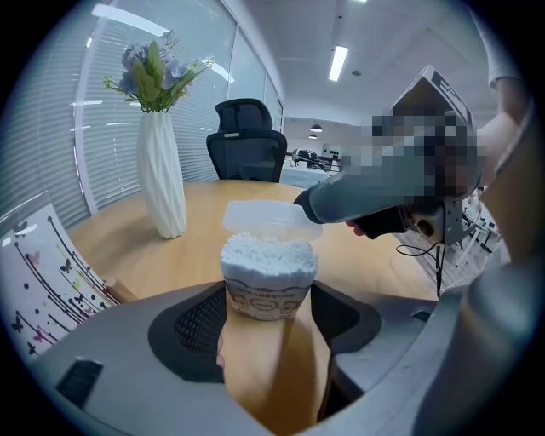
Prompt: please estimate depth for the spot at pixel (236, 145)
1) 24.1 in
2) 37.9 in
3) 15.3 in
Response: 1) 24.1 in

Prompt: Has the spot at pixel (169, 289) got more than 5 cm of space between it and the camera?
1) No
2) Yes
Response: 2) Yes

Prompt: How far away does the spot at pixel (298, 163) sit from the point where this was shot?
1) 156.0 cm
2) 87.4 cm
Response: 1) 156.0 cm

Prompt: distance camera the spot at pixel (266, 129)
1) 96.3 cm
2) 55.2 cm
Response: 2) 55.2 cm

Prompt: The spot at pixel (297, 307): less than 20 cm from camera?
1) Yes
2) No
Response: 1) Yes

